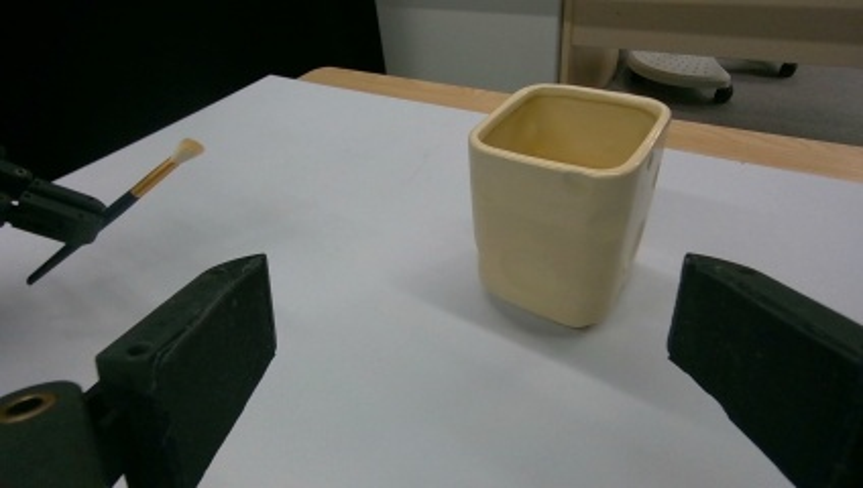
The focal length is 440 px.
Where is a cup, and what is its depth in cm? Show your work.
Location: (566, 143)
Edges: (531, 309), (578, 88)
Size in the image = √((578 − 531)² + (309 − 88)²) = 226 px
Real size ≈ 12.6 cm
Depth = focal length × real size / size in the image = 440 × 12.6 / 226 = 24.5 cm
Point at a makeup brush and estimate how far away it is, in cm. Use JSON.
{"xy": [190, 147], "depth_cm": 26.5}
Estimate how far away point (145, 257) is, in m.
0.36
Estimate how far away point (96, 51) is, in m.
1.14
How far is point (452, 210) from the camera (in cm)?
35.2
